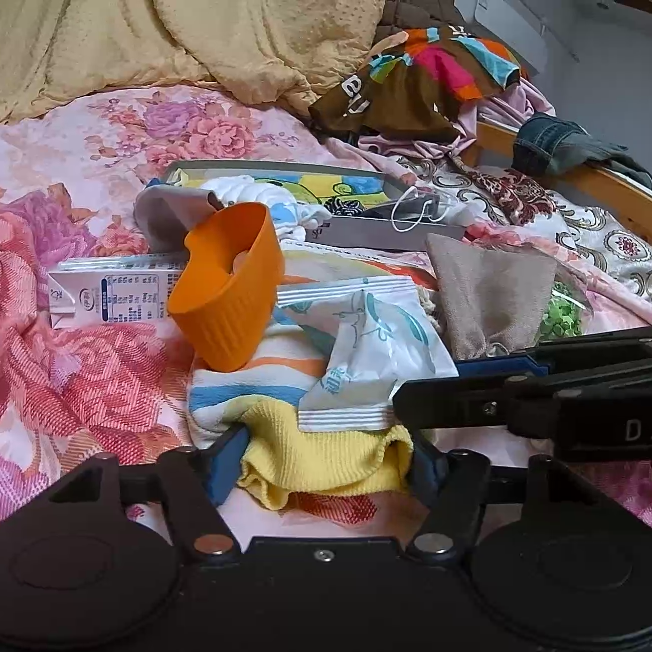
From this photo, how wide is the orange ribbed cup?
46 mm.

